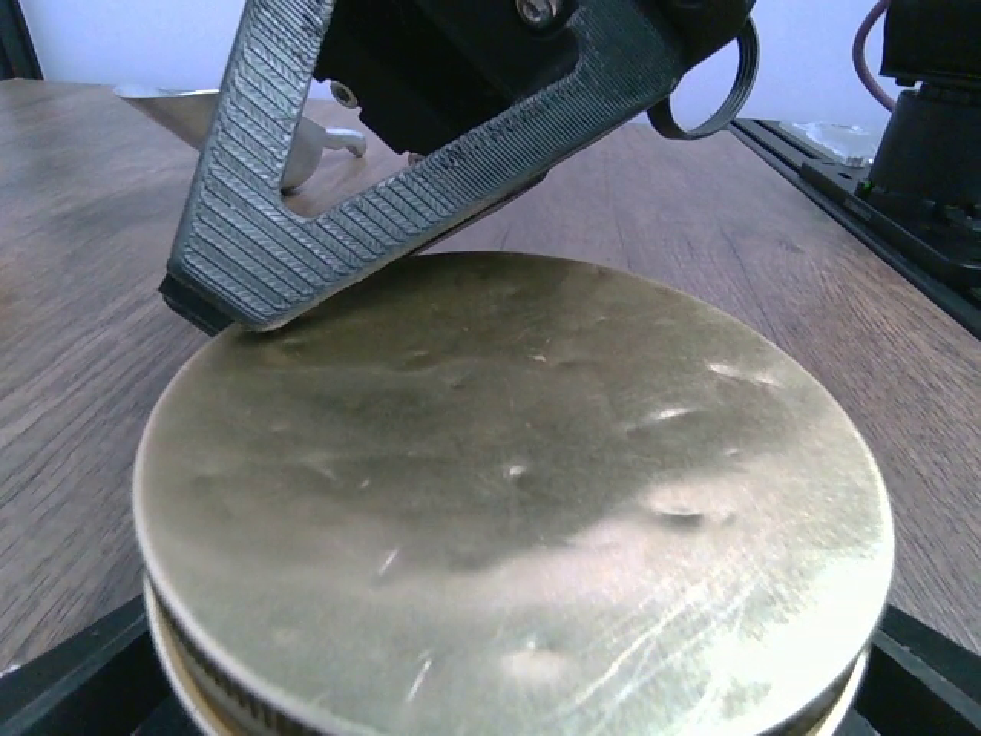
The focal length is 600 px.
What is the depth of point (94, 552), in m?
0.13
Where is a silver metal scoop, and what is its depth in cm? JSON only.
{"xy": [186, 114], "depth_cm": 26.8}
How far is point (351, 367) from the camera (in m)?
0.08
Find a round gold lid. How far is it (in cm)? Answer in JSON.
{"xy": [509, 494], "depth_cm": 6.6}
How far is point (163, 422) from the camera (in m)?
0.07
